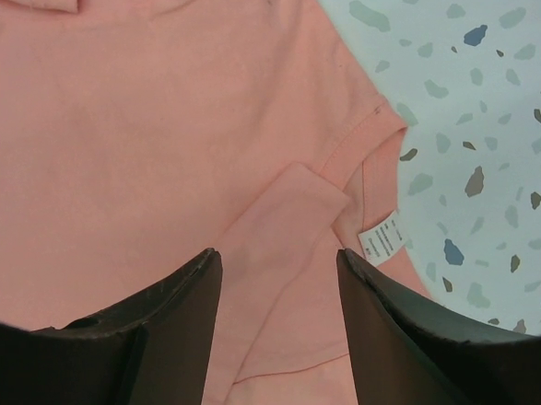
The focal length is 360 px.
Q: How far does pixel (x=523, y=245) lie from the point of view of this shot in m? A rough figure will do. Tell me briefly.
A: By my estimate, pixel (x=523, y=245) is 0.26 m from the camera.
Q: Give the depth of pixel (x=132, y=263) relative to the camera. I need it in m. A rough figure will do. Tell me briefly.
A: The range from the camera to pixel (x=132, y=263) is 0.24 m.
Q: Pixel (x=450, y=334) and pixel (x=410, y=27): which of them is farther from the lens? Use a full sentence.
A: Of pixel (x=450, y=334) and pixel (x=410, y=27), the one sitting further away is pixel (x=410, y=27).
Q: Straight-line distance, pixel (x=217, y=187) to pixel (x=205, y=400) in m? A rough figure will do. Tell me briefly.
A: The distance from pixel (x=217, y=187) to pixel (x=205, y=400) is 0.15 m.
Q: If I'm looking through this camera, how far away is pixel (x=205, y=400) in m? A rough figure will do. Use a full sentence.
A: Relative to the camera, pixel (x=205, y=400) sits at a depth of 0.25 m.
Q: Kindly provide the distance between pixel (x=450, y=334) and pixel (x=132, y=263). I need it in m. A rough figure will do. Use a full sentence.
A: In the real scene, pixel (x=450, y=334) and pixel (x=132, y=263) are separated by 0.22 m, point to point.
